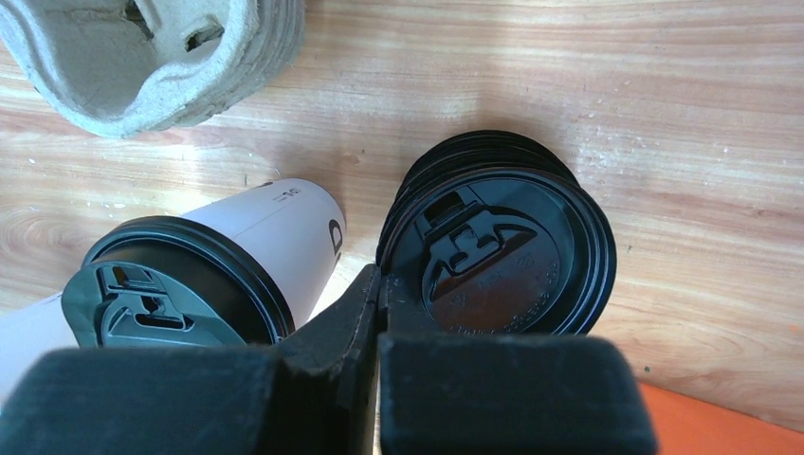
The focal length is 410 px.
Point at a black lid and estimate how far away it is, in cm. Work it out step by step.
Position in the image: (169, 286)
Edge pixels: (70, 281), (271, 281)
Size in the image = 271 - 70 = 201 px
Real size ≈ 7.0 cm
Distance from the camera = focal length × real size / size in the image = 410 × 7.0 / 201 = 14.3 cm
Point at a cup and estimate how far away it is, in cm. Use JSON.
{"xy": [208, 277], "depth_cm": 13.5}
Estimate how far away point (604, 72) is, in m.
0.188
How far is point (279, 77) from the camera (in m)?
0.222
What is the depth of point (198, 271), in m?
0.134
